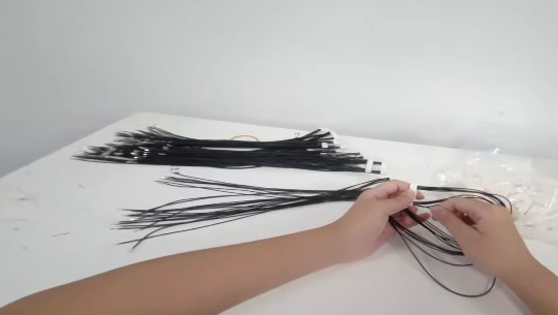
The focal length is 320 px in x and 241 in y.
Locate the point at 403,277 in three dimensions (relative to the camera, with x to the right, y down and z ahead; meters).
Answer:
(0.124, 0.161, 0.328)

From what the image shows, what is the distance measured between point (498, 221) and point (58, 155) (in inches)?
23.04

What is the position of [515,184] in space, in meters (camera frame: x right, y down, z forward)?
(0.349, 0.061, 0.422)

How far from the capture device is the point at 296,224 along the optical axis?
0.365m

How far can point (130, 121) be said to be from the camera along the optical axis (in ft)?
2.206

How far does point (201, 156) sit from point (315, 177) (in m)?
0.179

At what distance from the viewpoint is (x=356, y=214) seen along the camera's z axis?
0.343 meters

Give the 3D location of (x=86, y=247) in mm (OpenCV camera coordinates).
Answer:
(-176, 112, 412)

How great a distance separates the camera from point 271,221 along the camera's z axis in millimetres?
390

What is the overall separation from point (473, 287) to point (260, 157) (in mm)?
360

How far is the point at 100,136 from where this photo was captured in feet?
2.017

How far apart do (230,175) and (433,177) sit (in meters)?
0.290

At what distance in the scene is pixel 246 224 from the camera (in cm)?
39.8

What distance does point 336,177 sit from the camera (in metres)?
0.474

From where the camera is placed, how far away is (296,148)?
548 millimetres

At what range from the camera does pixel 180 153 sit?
1.830 feet

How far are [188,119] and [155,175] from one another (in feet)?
0.612

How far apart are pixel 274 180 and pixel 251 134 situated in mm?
158
